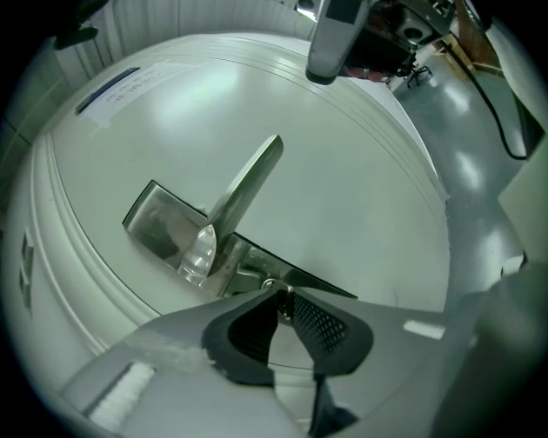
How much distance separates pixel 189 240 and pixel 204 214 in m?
0.034

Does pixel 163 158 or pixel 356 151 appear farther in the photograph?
pixel 356 151

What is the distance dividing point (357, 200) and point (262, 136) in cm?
19.3

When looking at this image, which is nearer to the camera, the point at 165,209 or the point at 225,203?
the point at 225,203

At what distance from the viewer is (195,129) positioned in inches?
6.24

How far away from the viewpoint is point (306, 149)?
0.651 feet

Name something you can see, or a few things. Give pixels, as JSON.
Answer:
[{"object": "small metal key", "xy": [273, 286]}]

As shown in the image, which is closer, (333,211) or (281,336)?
(281,336)

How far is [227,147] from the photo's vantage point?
165 mm

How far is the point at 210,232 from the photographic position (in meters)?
0.083

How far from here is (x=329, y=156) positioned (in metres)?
0.208

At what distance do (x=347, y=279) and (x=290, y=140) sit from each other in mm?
237

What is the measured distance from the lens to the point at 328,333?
59 millimetres

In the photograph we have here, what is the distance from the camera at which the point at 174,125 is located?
15.1 cm

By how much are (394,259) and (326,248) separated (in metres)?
0.189

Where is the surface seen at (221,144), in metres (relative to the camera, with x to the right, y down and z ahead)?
(-0.075, -0.105, 0.164)

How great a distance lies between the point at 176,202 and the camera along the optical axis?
0.129 metres

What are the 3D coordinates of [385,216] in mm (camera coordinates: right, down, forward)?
(232, -5, 222)
